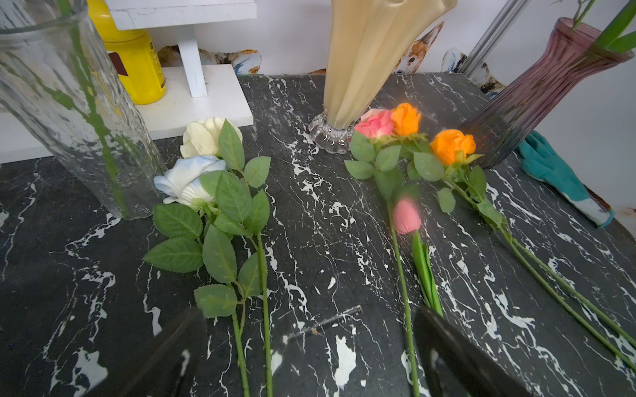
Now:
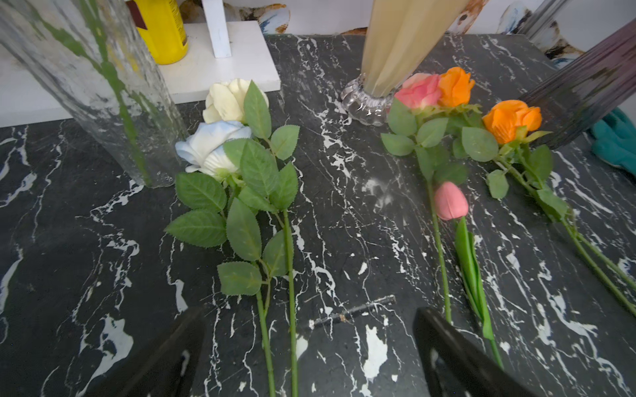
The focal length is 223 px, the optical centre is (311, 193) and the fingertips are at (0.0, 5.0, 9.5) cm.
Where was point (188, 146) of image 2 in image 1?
[166, 180]
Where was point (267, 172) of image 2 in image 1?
[241, 199]
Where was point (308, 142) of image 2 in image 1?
[279, 170]
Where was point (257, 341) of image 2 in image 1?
[233, 360]
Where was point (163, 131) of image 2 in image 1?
[142, 167]
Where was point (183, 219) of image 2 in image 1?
[160, 247]
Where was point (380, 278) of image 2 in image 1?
[347, 290]
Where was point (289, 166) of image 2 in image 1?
[261, 193]
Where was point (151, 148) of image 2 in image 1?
[130, 183]
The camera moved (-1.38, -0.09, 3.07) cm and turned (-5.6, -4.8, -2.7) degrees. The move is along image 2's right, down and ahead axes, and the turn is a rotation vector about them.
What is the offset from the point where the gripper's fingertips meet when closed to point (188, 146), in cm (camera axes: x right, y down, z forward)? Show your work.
Same point in image 1: (166, 180)
Lens distortion: small
Without the rotation = (166, 180) rotated by (5.6, 4.8, 2.7) degrees = (191, 153)
Shift in y = 153 - 146 = 7 px, too small to triangulate
Estimated depth ~ 22.8 cm
Right of the camera ~ -12.5 cm
Down from the camera ~ -4.5 cm
Offset = (right, down, depth) - fingertips = (-12.5, -4.5, 22.8) - (0.0, 5.0, 9.5) = (-12.5, -9.5, 13.3) cm
Would the fingertips close on that exact spot? no
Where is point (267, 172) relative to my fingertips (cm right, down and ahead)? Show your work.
Same point in image 1: (241, 199)
Lens distortion: small
Without the rotation = (241, 199) rotated by (5.6, 4.8, 2.7) degrees = (261, 174)
Shift in x = 261 - 267 = -6 px, too small to triangulate
Estimated depth ~ 25.1 cm
Right of the camera = (x - centre x) * depth / focal length = (267 - 311) * 25.1 / 223 = -5.0 cm
Down from the camera = (y - centre y) * depth / focal length = (172 - 193) * 25.1 / 223 = -2.4 cm
Offset = (right, down, depth) - fingertips = (-5.0, -2.4, 25.1) - (0.0, 5.0, 9.5) = (-5.0, -7.4, 15.6) cm
Would the fingertips close on that exact spot? no
